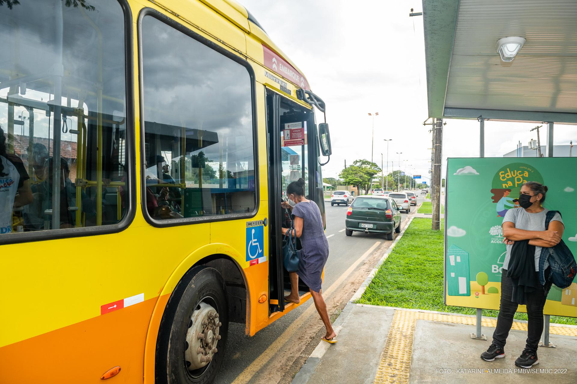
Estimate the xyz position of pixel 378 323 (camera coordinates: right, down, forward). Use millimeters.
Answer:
(1150, 1687, 4887)

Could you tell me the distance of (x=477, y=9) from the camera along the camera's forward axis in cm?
293

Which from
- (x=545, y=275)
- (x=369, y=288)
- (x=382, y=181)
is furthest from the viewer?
(x=382, y=181)

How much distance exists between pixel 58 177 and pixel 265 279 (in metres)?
2.37

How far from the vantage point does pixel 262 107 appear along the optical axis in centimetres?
394

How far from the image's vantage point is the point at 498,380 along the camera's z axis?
3.50m

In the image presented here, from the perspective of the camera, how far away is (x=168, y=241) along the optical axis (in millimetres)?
2631

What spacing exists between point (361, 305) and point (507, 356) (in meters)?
2.05

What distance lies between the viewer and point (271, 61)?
4238 mm

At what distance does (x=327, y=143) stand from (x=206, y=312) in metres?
3.23

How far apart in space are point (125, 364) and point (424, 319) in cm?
392

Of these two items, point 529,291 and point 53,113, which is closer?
point 53,113

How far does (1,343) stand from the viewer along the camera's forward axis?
1.68 meters

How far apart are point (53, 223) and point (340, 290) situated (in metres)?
5.68

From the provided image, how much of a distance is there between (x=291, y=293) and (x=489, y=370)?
7.13 ft

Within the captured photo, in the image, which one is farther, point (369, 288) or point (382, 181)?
point (382, 181)

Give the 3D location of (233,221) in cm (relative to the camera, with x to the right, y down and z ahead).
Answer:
(-49, 27, 342)

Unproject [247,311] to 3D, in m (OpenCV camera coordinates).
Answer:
(-0.39, 1.13, 3.60)

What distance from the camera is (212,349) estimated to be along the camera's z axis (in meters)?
3.14

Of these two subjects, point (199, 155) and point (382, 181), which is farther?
point (382, 181)

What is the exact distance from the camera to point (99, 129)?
7.34ft

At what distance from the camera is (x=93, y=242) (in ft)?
6.88

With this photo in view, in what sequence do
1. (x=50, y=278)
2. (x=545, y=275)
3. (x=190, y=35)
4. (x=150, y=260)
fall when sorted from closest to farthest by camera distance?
(x=50, y=278) < (x=150, y=260) < (x=190, y=35) < (x=545, y=275)
